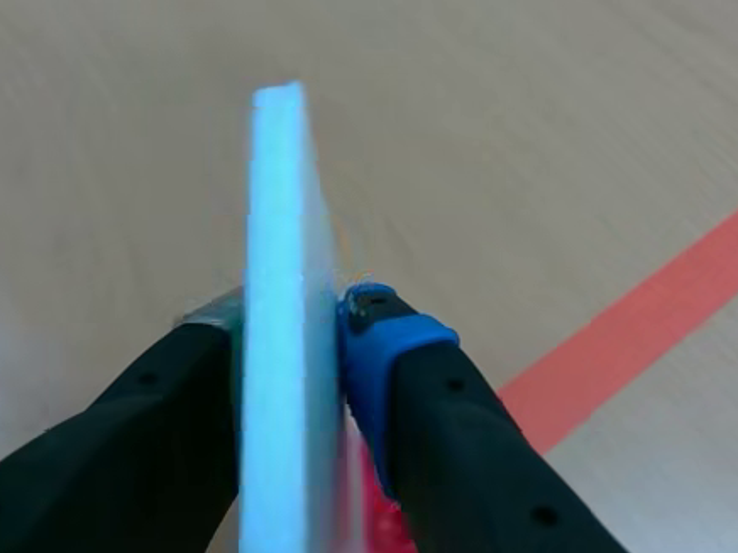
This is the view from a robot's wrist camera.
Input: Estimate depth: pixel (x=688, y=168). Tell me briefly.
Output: Looks like 23.8 cm.
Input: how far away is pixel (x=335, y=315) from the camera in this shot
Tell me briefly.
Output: Roughly 11.4 cm.
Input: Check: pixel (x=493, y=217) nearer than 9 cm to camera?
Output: no
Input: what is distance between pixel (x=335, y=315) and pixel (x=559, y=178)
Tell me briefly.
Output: 14.7 cm or so.
